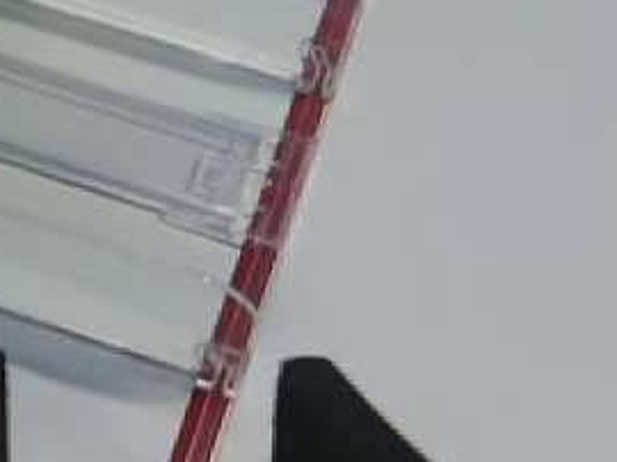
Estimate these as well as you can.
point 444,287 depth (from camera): 0.332 m.
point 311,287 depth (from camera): 0.324 m.
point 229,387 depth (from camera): 0.305 m.
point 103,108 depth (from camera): 0.341 m.
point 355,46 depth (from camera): 0.370 m.
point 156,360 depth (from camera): 0.305 m.
